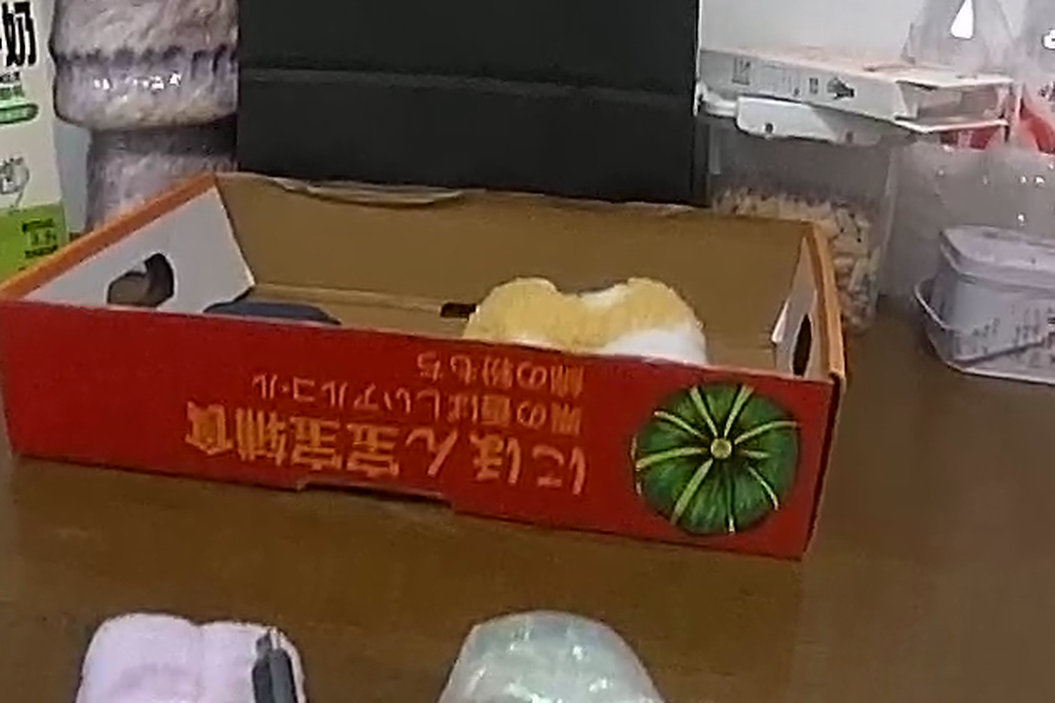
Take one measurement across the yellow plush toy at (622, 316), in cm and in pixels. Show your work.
Actual size ≈ 9.4 cm
Edges: (480, 303), (699, 324)
Size in the image = √((699 − 480)² + (324 − 303)²) = 220 px
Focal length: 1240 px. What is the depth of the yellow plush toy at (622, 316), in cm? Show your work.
Depth = focal length × actual size ÷ size in the image = 1240 × 9.4 ÷ 220 = 53.0 cm
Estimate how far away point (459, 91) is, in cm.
63.1
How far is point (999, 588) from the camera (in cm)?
40.4
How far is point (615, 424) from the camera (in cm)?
41.7
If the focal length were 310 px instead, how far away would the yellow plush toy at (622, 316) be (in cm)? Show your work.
Depth = focal length × actual size ÷ size in the image = 310 × 9.4 ÷ 220 = 13.2 cm
